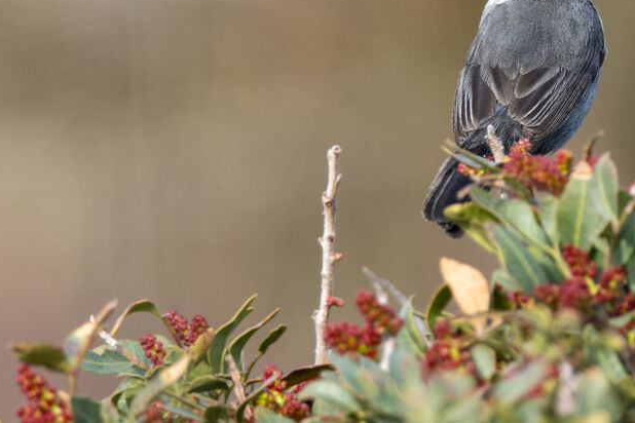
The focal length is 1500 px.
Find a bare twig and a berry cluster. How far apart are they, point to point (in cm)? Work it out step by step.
Bare twig: pixel (327, 253), depth ≈ 52.8 cm
Berry cluster: pixel (586, 287), depth ≈ 46.5 cm
Gap across the image ≈ 8.1 cm
Depth gap = 52.8 - 46.5 = 6.3 cm
Total distance = √(gap across the image² + depth gap²) = √(8.1² + 6.3²) = 10.3 cm
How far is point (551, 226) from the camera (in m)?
0.474
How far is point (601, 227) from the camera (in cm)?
47.0
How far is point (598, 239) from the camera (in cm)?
47.2
